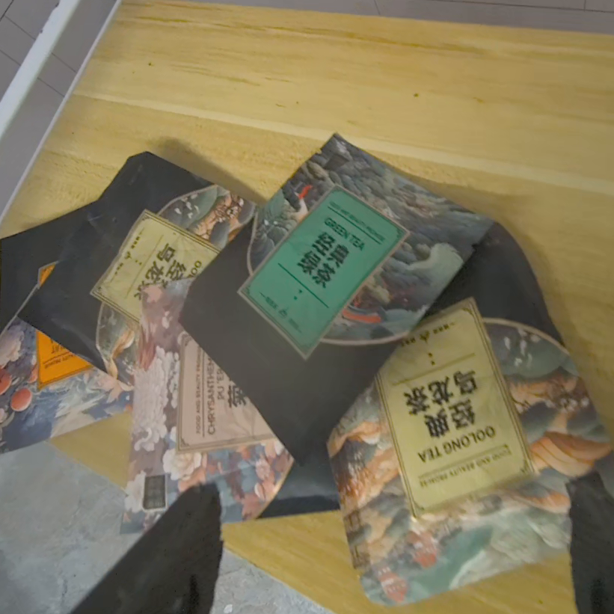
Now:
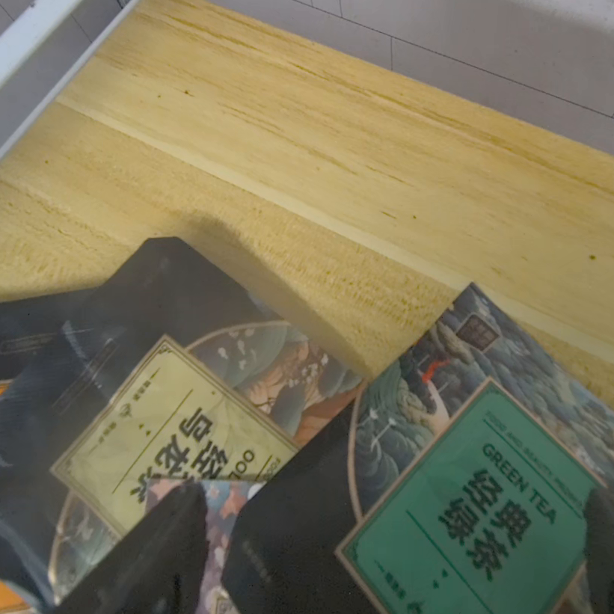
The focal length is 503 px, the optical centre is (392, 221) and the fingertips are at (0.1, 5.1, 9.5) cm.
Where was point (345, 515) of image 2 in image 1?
[243, 274]
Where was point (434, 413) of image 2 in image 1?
[299, 211]
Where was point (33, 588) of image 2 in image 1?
[91, 355]
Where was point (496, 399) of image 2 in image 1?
[338, 194]
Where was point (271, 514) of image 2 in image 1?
[204, 284]
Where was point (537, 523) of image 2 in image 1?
[352, 252]
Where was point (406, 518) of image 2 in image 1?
[278, 268]
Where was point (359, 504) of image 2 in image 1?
[251, 267]
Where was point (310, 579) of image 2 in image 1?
[226, 310]
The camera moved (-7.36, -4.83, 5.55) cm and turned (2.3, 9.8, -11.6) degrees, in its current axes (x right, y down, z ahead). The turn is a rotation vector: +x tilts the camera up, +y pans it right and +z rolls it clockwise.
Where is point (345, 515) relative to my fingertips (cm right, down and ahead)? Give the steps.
In image 1: (243, 274)
Lens distortion: small
With the camera's turn undone = (243, 274) rotated by (-2.3, -9.8, 11.6) degrees = (133, 256)
Disparity in y = 256 - 515 = -259 px
Pixels from centre = 256 - 221 = 35 px
Depth = (focal length * move down - pixels from centre * move ahead) / disparity = (503 * (-4.83) - 35 * 5.55) / (-259) = (-2429.49 - 194.25) / (-259) = -2623.74 / (-259) = 10.1 cm
Right of the camera ≈ -0.9 cm
Down from the camera ≈ 5.5 cm
From the fingertips = (right, down, depth) - fingertips = (-0.9, 5.5, 10.1) - (0.1, 5.1, 9.5) = (-1.0, 0.4, 0.6) cm
Between the fingers? yes
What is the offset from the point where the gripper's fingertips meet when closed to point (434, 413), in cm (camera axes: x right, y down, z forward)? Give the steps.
In image 1: (299, 211)
Lens distortion: small
With the camera's turn undone = (299, 211) rotated by (-2.3, -9.8, 11.6) degrees = (209, 203)
Disparity in x = 209 - 434 = -225 px
Pixels from centre = 209 - 392 = -183 px
Depth = (focal length * move right - pixels from centre * move ahead) / disparity = (503 * (-7.36) - (-183) * 5.55) / (-225) = (-3702.08 - (-1015.65)) / (-225) = -2686.43 / (-225) = 11.9 cm
Right of the camera ≈ 1.0 cm
Down from the camera ≈ 4.2 cm
From the fingertips = (right, down, depth) - fingertips = (1.0, 4.2, 11.9) - (0.1, 5.1, 9.5) = (0.9, -0.9, 2.4) cm
Between the fingers? no
